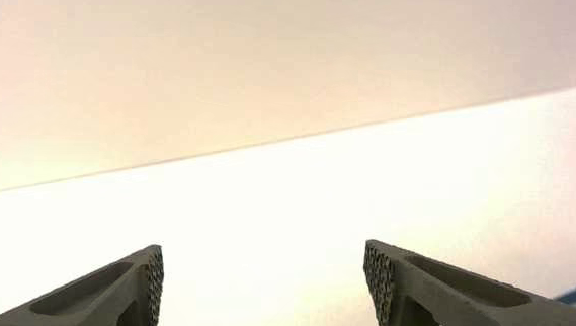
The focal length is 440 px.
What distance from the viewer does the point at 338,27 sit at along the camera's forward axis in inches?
23.44

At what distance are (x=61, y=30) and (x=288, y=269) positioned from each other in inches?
15.23

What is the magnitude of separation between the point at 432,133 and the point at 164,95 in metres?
0.41

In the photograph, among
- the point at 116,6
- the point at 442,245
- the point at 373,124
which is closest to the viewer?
the point at 116,6

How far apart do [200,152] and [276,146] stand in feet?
0.38

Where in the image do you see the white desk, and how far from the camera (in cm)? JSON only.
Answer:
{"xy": [283, 204], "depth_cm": 59.3}

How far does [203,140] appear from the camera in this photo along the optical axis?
644 millimetres

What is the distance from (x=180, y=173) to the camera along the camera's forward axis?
634mm

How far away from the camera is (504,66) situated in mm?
719

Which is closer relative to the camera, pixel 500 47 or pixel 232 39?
pixel 232 39

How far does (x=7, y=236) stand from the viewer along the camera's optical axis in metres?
0.54

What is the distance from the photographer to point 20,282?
492 millimetres

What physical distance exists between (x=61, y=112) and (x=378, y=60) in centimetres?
44.0

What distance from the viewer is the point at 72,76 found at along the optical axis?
52.8 cm

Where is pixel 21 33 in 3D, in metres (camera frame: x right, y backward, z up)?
(-0.307, -0.480, 0.150)

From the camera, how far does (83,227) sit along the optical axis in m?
0.56

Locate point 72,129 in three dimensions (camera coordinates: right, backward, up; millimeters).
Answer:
(-294, -571, 47)

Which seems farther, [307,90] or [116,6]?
[307,90]
